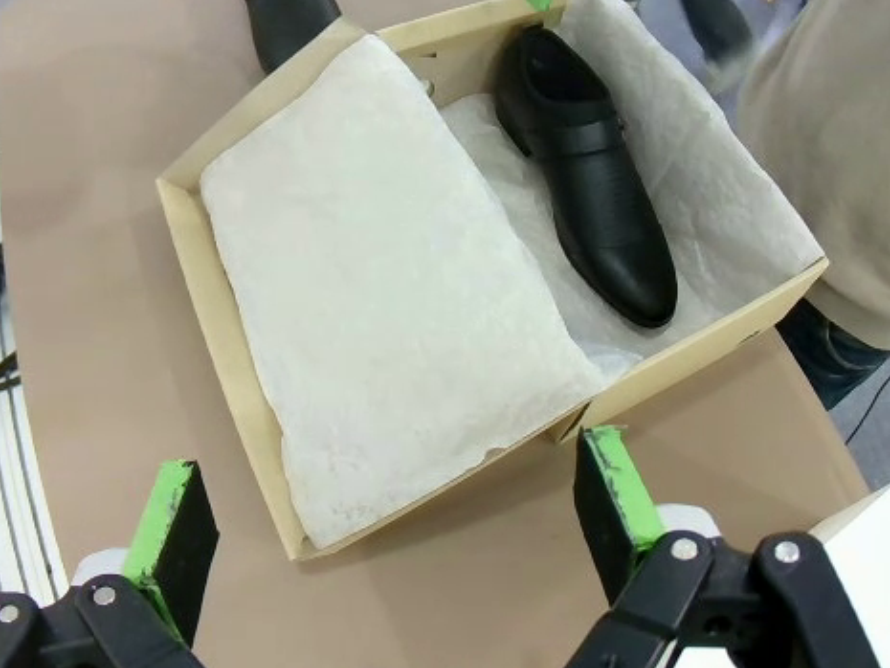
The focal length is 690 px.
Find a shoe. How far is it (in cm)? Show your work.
Pixel: (556, 108)
Edge pixels: (551, 199), (630, 159)
Size in the image = √((630 − 551)² + (199 − 159)²) = 89 px
Real size ≈ 7.2 cm
Distance = focal length × real size / size in the image = 690 × 7.2 / 89 = 55.8 cm
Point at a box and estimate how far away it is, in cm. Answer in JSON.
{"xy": [448, 50], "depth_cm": 57.0}
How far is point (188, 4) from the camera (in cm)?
73.7
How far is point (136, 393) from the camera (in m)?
0.505
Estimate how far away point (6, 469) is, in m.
0.603
